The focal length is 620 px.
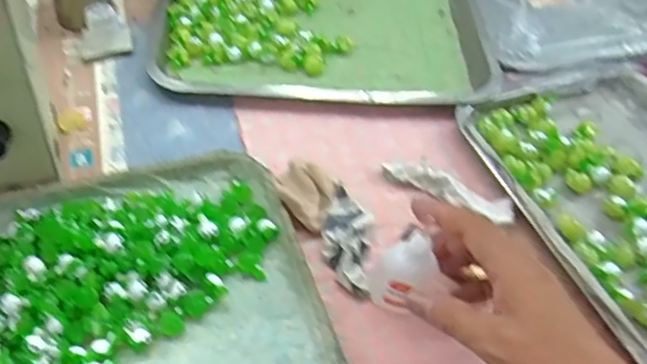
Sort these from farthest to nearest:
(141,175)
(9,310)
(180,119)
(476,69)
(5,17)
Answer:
1. (476,69)
2. (180,119)
3. (141,175)
4. (9,310)
5. (5,17)

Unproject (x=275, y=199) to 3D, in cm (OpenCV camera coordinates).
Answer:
(-4.1, 1.4, 51.1)

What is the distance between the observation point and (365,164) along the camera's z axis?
1.867 ft

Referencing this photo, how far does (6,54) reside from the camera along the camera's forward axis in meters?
0.386

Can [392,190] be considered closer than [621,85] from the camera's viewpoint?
Yes

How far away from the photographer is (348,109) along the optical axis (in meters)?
0.591

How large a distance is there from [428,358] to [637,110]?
33.5 cm

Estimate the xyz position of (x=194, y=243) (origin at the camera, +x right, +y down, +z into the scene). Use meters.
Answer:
(-0.101, 0.047, 0.471)

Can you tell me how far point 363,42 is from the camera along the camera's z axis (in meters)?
0.659

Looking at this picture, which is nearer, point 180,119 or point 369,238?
point 369,238

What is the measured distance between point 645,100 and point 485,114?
0.154 m

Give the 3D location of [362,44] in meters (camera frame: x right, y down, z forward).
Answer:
(0.039, -0.145, 0.658)

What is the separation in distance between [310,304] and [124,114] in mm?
260

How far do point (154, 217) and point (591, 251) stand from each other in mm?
345

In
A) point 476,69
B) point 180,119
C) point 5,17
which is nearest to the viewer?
point 5,17

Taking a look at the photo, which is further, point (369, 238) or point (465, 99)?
point (465, 99)

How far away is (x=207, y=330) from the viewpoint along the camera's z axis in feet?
1.480

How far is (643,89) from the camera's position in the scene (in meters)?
0.636

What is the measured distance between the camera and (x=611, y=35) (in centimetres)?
65.3

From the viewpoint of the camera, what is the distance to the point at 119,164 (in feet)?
1.744

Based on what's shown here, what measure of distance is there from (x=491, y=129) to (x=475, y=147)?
2.9 centimetres

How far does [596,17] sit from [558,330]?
402 mm

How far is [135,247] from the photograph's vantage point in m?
0.453
